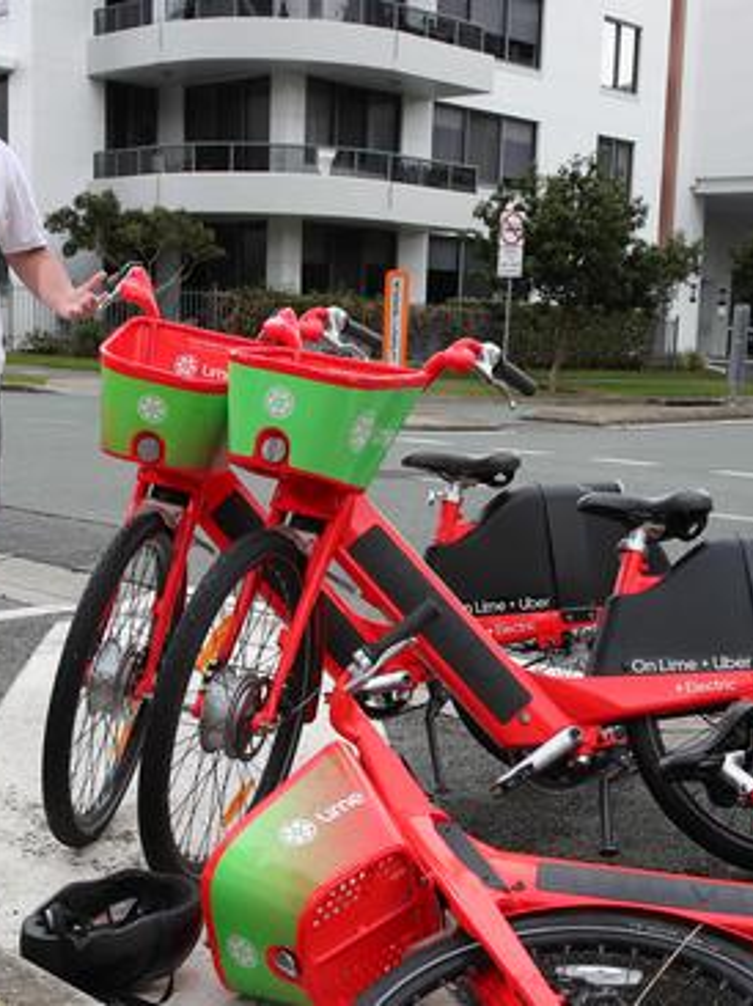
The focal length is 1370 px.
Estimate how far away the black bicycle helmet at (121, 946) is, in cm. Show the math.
Edge pixels: (18, 934), (200, 934)
Real size ≈ 36.7 cm
Size in pixels = 200 − 18 = 182 px
Distance from the camera = focal length × real size / size in pixels = 1370 × 36.7 / 182 = 276.3 cm
